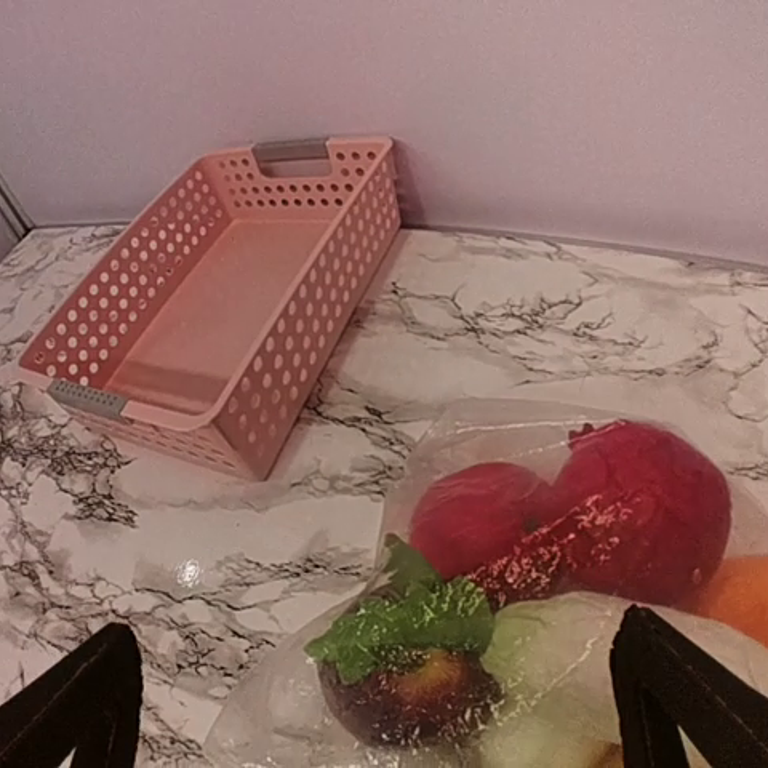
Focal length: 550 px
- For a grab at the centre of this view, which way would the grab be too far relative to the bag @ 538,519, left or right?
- Left.
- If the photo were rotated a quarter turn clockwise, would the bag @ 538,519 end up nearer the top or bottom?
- Bottom.
